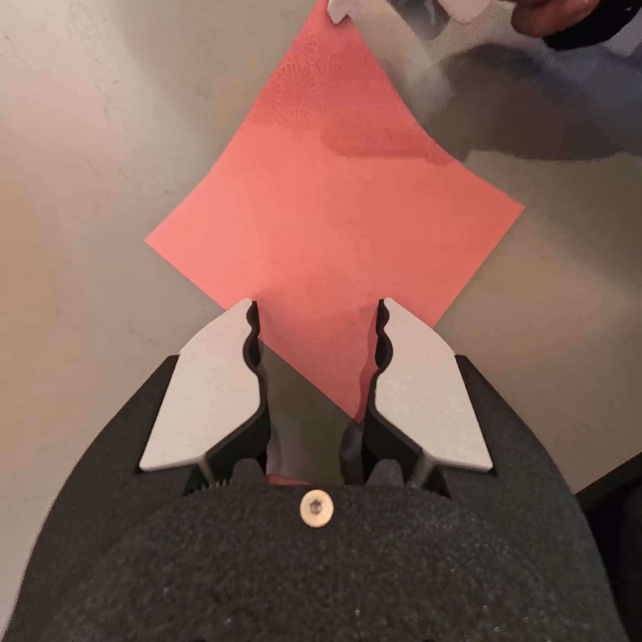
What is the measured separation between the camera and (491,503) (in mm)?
53

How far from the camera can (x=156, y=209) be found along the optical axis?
0.154 metres

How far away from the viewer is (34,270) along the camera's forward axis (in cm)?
14.8

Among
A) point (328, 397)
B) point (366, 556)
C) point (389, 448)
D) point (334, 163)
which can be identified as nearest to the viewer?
point (366, 556)

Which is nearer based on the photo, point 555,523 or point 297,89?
point 555,523

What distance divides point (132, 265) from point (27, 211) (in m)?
0.071

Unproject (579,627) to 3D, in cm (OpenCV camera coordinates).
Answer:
(3.8, 4.5, 4.0)

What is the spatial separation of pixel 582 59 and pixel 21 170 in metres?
0.350

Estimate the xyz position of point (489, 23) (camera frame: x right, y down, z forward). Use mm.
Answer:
(110, -194, 175)

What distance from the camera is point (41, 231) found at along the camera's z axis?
0.152m

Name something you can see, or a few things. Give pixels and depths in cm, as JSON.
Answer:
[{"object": "beige table", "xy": [86, 173], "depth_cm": 15.8}, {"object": "salmon paper", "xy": [333, 222], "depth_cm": 15.3}]

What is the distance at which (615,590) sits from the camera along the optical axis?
124 millimetres

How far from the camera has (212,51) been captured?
0.172 meters

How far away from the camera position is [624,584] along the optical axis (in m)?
0.123

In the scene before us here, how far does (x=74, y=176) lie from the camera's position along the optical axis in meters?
0.157

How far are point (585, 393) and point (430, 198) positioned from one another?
5.15 inches

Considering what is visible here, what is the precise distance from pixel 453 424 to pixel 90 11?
0.313m

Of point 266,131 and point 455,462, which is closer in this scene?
point 455,462
